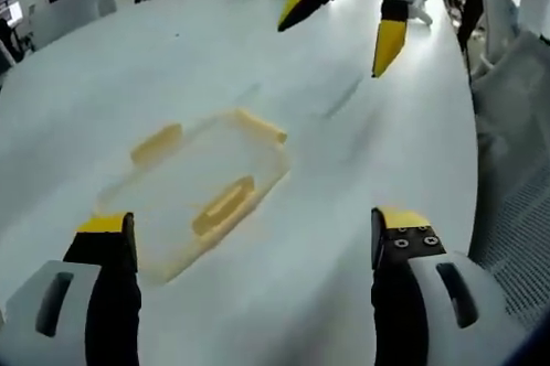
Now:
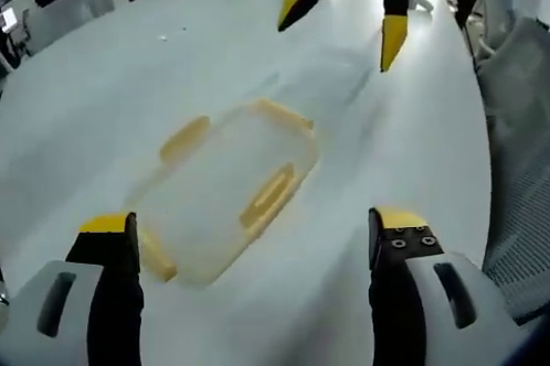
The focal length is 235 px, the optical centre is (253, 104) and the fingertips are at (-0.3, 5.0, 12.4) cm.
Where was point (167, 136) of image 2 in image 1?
[140, 140]
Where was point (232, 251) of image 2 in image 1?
[188, 255]
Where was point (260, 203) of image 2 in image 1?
[213, 213]
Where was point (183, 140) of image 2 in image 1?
[157, 145]
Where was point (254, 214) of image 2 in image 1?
[207, 223]
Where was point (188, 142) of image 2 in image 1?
[162, 147]
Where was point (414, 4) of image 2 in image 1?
[414, 14]
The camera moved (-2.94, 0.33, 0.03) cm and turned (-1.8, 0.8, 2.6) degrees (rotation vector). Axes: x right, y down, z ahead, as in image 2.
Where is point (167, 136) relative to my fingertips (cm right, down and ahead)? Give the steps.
Match in image 1: (140, 140)
Lens distortion: too large to triangulate
Depth by eye ~ 25.0 cm
Right of the camera ~ -9.7 cm
Down from the camera ~ 3.6 cm
From the fingertips = (right, down, depth) - fingertips = (-9.7, 3.6, 25.0) - (-0.3, 5.0, 12.4) = (-9.4, -1.4, 12.6) cm
Would the fingertips close on that exact spot? no
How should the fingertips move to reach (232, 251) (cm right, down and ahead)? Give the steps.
Match in image 1: (188, 255)
Lens distortion: too large to triangulate
Depth by eye ~ 15.1 cm
Right of the camera ~ -1.6 cm
Down from the camera ~ 11.1 cm
From the fingertips = (right, down, depth) - fingertips = (-1.6, 11.1, 15.1) - (-0.3, 5.0, 12.4) = (-1.3, 6.1, 2.7) cm
Would the fingertips close on that exact spot? no
